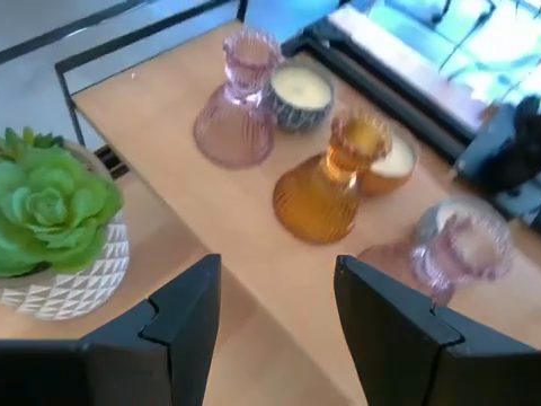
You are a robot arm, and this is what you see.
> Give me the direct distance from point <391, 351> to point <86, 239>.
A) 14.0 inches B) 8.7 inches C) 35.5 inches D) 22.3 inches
B)
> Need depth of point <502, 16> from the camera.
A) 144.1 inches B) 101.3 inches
B)
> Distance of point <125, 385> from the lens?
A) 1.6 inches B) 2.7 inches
A)
